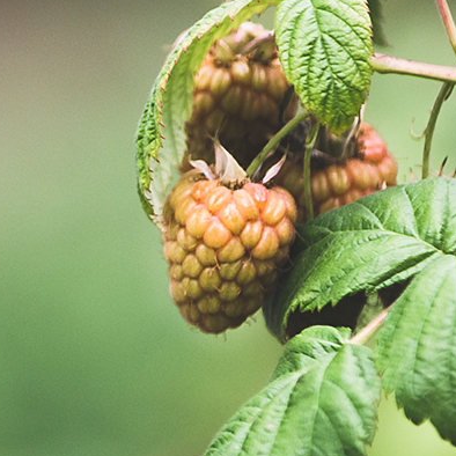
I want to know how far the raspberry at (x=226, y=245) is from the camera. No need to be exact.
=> 0.16 metres
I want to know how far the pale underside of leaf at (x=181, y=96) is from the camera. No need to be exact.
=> 0.17 metres
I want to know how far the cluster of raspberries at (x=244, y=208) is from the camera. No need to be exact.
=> 0.16 metres
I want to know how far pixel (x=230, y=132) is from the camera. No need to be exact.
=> 0.17 metres
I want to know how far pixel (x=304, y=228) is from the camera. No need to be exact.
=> 0.17 metres
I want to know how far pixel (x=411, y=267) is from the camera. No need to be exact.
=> 0.16 metres
